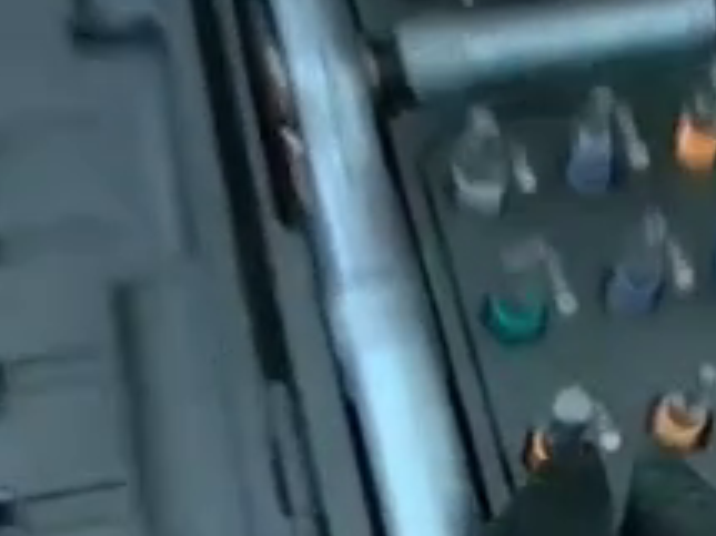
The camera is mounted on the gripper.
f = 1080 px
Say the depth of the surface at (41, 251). 14.9 centimeters or so.
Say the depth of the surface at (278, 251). 14.7 centimeters or so.
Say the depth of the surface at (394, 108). 15.2 centimeters or so.
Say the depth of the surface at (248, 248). 14.8 centimeters or so.
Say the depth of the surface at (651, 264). 13.6 centimeters or so.
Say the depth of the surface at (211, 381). 13.9 centimeters or so.
